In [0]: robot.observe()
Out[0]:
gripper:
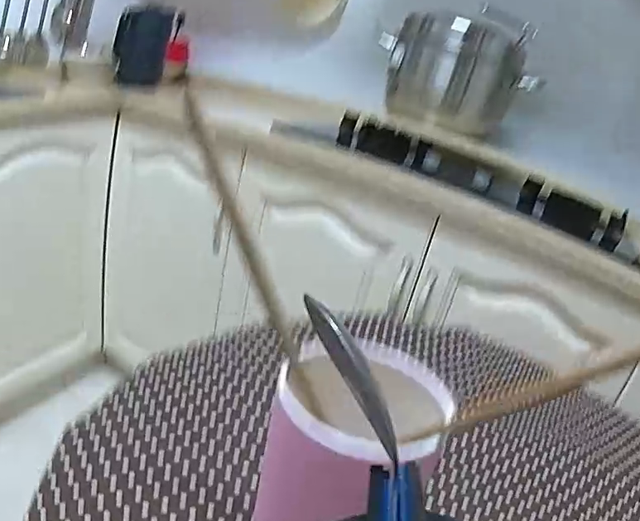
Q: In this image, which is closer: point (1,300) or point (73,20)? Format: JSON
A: {"estimate": "point (1,300)"}
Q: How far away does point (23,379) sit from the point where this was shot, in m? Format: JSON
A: {"estimate_m": 1.125}
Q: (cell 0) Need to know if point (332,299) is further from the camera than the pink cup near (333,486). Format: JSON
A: {"estimate": true}
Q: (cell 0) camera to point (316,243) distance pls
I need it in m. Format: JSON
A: {"estimate_m": 0.956}
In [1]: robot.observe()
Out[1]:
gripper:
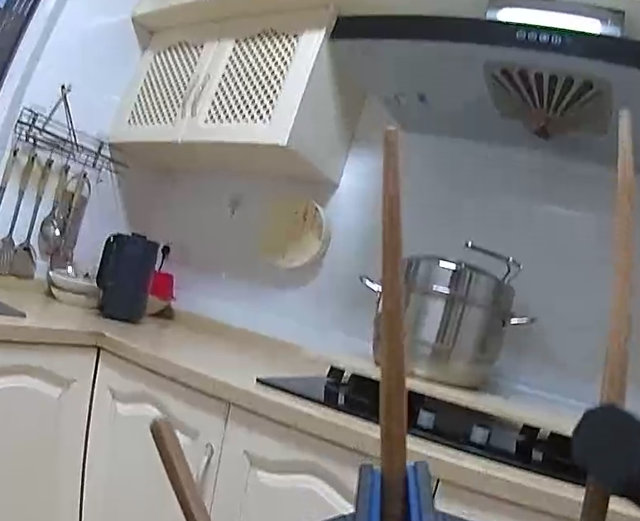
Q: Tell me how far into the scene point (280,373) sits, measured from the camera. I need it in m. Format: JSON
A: {"estimate_m": 1.110}
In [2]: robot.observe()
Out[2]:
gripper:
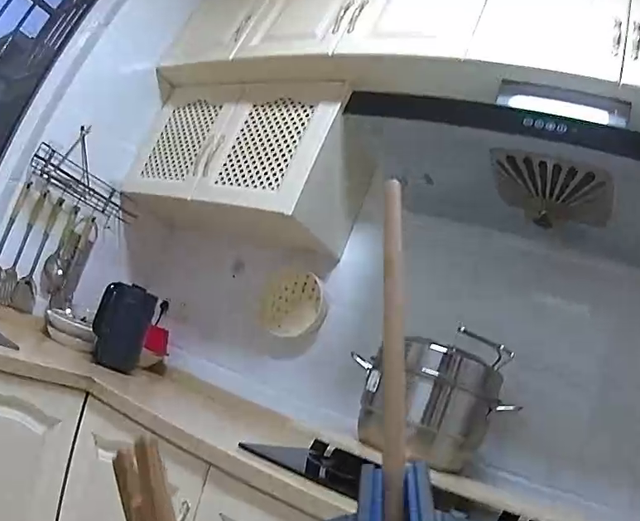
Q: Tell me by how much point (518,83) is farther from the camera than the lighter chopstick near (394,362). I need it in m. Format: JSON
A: {"estimate_m": 0.977}
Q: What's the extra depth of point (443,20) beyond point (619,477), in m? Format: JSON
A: {"estimate_m": 0.209}
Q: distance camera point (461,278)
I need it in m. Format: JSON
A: {"estimate_m": 1.389}
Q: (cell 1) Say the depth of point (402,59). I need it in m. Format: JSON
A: {"estimate_m": 1.079}
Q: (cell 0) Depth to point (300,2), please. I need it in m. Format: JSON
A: {"estimate_m": 1.449}
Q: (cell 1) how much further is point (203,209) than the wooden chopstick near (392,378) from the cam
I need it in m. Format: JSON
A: {"estimate_m": 1.650}
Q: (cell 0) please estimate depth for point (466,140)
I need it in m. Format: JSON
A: {"estimate_m": 0.976}
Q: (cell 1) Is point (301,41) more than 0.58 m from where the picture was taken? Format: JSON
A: {"estimate": true}
